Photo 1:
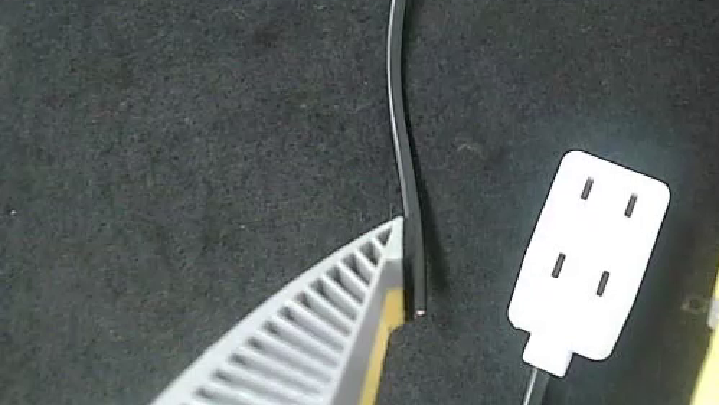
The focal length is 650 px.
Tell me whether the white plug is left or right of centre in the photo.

right

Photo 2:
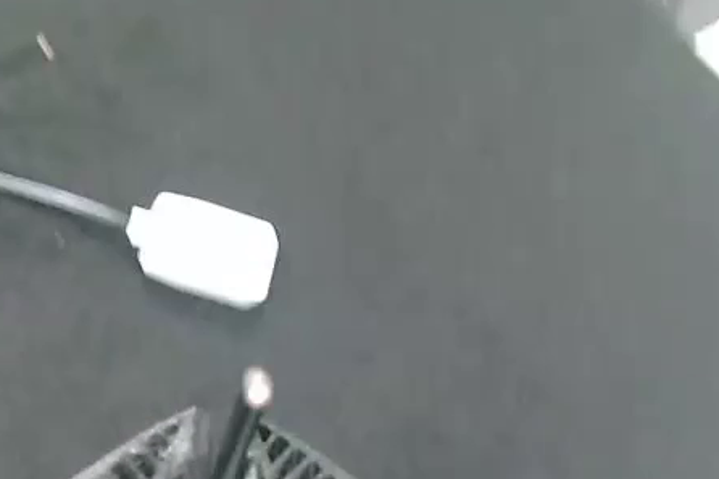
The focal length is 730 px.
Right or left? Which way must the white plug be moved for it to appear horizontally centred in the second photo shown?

right

